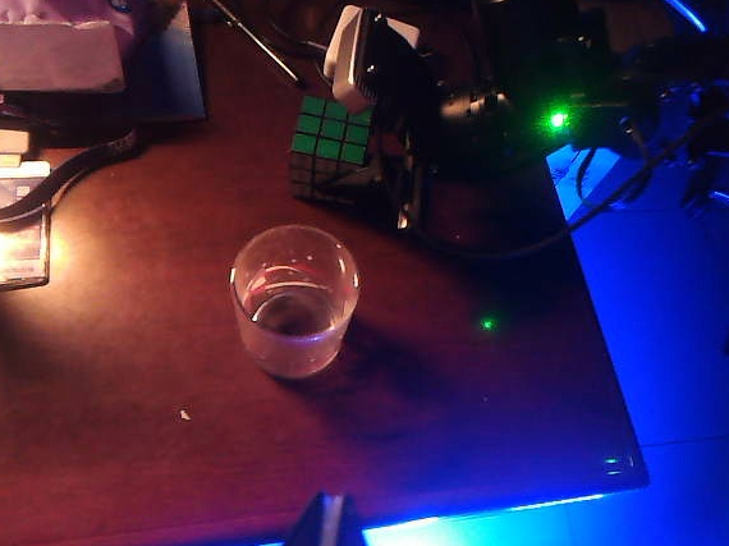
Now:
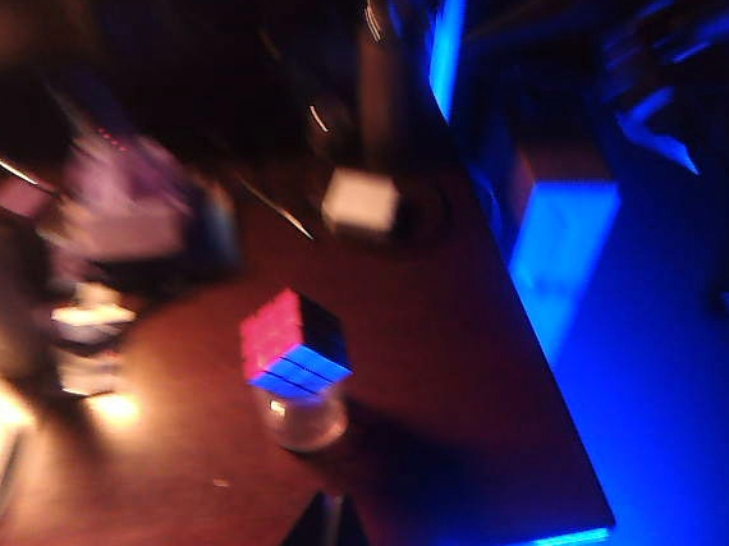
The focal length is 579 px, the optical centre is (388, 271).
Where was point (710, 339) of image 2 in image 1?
[684, 225]
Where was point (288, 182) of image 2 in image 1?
out of view
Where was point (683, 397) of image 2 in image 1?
[648, 281]
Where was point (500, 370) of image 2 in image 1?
[530, 289]
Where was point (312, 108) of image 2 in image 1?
out of view
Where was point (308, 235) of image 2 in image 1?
[295, 78]
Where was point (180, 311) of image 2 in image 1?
[123, 173]
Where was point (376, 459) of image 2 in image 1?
[379, 394]
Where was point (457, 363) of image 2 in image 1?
[479, 277]
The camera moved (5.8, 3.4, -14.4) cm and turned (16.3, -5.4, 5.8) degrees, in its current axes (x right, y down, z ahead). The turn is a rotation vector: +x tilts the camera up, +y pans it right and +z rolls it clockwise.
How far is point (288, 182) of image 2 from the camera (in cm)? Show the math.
In image 1: out of view, so can't triangulate
Estimated depth ≈ 79.4 cm
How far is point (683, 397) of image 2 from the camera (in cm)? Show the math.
In image 1: (648, 281)
Lens distortion: small
With the camera's turn undone = (648, 281) rotated by (-16.3, 5.4, -5.8) degrees = (738, 423)
Disparity in x = 738 − 683 = 55 px
Pixels from centre = 738 − 388 = 350 px
Depth = (focal length × move right − pixels from centre × move ahead) / disparity = (579 × 5.8 − 350 × (-14.4)) / 55 = (3358.2 − (-5040)) / 55 = 8398.2 / 55 = 152.7 cm
